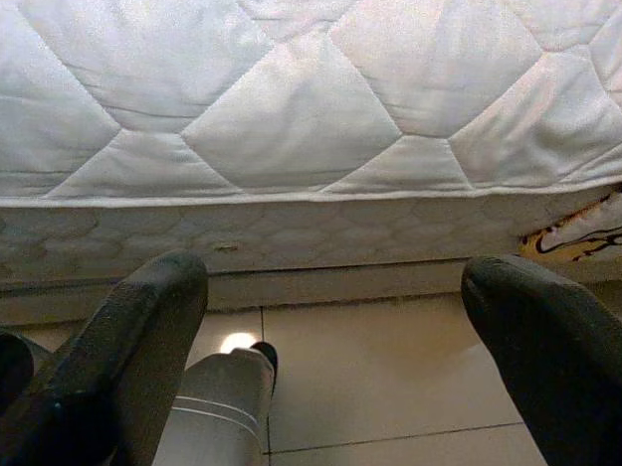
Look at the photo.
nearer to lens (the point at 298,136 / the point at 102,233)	point at 298,136
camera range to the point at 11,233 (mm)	321
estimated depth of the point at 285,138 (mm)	266
